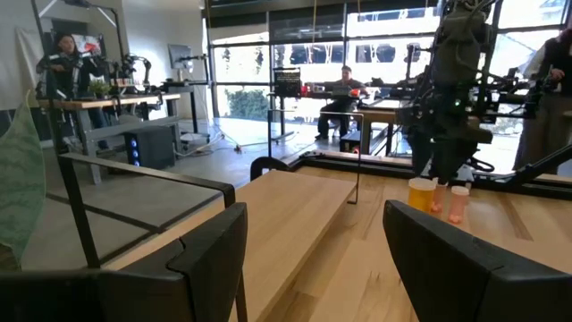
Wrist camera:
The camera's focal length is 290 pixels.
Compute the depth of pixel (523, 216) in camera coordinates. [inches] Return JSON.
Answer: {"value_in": 20.8}
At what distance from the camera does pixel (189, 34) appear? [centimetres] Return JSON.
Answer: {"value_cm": 418.4}
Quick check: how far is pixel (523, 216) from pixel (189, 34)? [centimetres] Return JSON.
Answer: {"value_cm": 455.7}
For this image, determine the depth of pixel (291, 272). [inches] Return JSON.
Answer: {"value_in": 12.6}
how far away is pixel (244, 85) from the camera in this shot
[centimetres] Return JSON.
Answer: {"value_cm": 434.9}
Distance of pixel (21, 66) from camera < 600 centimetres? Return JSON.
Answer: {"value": true}
